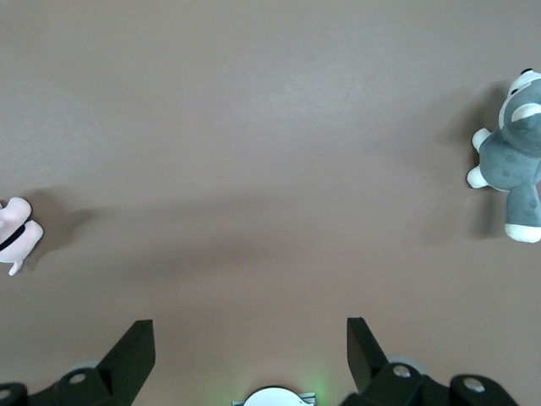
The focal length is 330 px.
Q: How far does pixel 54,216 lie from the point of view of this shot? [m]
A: roughly 0.631 metres
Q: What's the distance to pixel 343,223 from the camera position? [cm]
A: roughly 64.1 centimetres
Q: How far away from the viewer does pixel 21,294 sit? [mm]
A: roughly 661 millimetres
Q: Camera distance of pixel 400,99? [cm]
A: roughly 59.7 centimetres
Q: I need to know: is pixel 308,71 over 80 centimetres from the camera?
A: no
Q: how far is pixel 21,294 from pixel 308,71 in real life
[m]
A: roughly 0.719 metres
